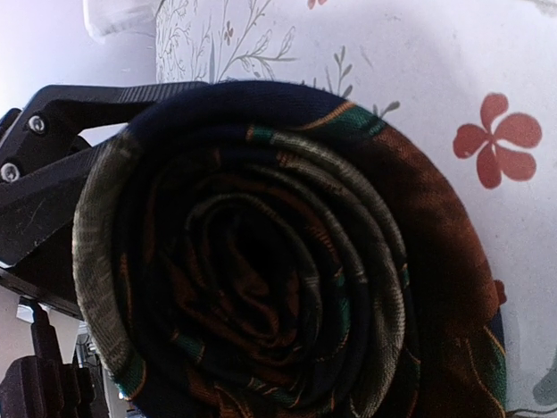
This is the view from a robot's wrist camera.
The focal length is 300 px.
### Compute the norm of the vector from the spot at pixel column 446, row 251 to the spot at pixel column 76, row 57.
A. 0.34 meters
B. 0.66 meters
B.

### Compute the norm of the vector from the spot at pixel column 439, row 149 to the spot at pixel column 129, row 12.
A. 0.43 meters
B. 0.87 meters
A.

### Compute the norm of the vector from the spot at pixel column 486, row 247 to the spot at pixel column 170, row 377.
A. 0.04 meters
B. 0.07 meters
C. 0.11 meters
B.

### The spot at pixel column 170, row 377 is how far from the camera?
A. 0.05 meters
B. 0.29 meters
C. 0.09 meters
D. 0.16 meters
A.

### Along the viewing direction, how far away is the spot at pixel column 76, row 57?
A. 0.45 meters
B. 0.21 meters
A.

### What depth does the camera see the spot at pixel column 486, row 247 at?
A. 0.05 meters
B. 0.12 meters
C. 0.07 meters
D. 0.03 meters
A.

